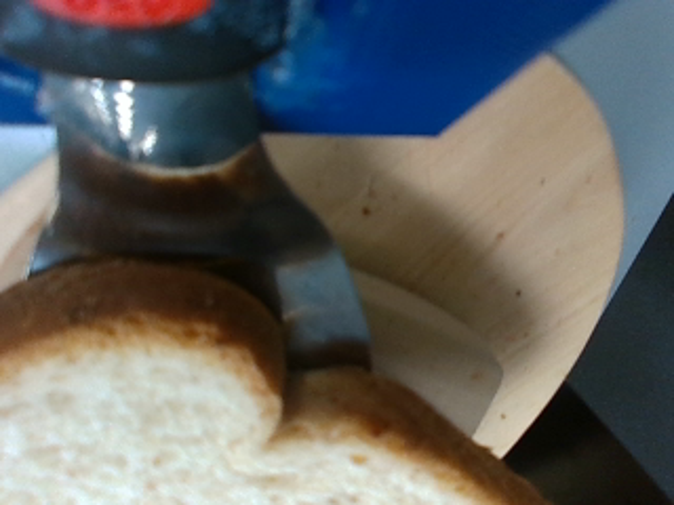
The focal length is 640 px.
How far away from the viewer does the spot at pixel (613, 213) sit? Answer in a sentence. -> The camera is 14.1 centimetres from the spot at pixel (613, 213).
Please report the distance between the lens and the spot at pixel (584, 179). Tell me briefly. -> Maybe 13.6 centimetres.
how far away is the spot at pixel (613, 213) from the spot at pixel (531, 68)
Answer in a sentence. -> I get 3.9 centimetres.
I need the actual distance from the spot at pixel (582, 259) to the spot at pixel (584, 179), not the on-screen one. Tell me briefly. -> Roughly 1.9 centimetres.
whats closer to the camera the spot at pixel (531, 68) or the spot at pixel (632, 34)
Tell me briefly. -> Going with the spot at pixel (531, 68).
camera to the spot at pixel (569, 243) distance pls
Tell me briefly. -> Depth: 14.1 centimetres.
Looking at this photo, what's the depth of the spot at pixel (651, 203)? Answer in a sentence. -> It's 16.5 centimetres away.
